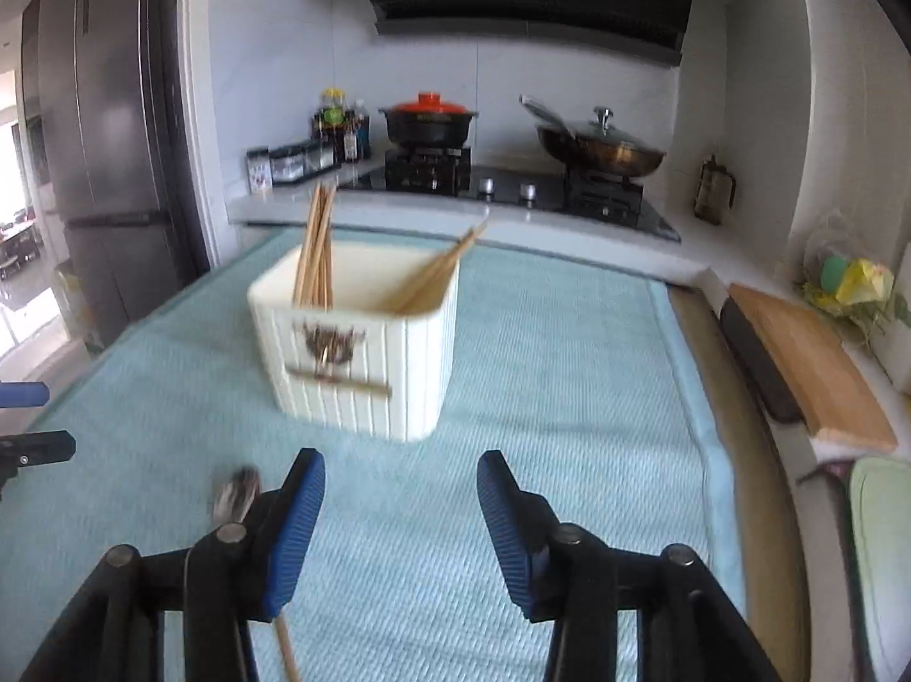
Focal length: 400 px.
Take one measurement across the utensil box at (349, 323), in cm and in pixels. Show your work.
Actual size: about 17.9 cm
Endpoints: (341, 427), (357, 242)
Size in pixels = sqrt((357 - 341)^2 + (427 - 242)^2) = 186 px
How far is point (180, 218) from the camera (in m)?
0.820
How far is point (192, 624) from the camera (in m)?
0.049
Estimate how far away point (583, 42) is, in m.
0.727
